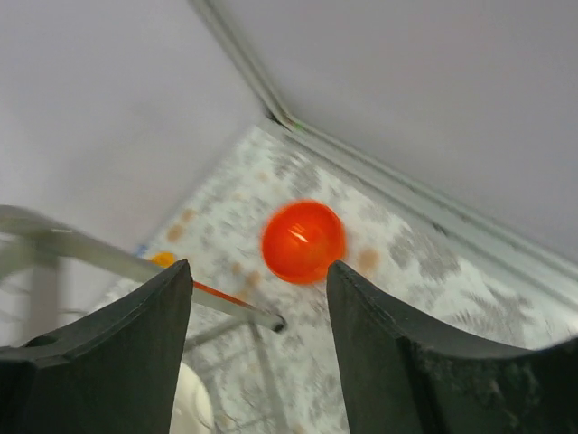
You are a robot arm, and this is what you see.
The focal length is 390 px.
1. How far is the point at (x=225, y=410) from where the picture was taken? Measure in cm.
52.4 cm
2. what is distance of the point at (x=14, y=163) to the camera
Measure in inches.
20.1 in
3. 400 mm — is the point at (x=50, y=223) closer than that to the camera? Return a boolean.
True
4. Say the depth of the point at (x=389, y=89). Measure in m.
0.430 m
